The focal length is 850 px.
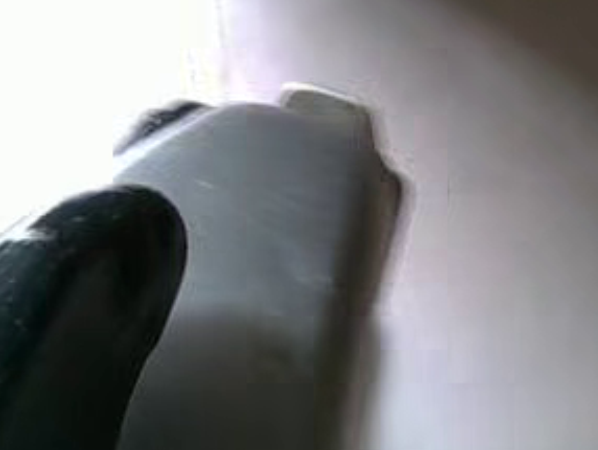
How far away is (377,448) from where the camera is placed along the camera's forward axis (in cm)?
57.3

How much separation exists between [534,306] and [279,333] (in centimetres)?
47.3

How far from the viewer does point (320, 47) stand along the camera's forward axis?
23.09 inches

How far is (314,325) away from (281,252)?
1.7cm

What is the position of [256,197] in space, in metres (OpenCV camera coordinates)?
(-0.007, -0.005, 0.154)

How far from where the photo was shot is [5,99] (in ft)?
2.010

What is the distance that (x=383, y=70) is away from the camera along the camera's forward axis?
0.581 m

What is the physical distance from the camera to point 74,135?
60.6 centimetres

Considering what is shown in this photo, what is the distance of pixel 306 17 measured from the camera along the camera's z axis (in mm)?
588

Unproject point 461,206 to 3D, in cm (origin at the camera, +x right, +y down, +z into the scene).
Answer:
(11.2, -1.3, 57.0)

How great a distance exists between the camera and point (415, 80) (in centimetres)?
57.8

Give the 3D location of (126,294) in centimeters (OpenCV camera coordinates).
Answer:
(-1.7, 0.7, 8.7)

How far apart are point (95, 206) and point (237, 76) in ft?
1.694

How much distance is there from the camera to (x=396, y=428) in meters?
0.572

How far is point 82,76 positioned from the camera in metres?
0.606
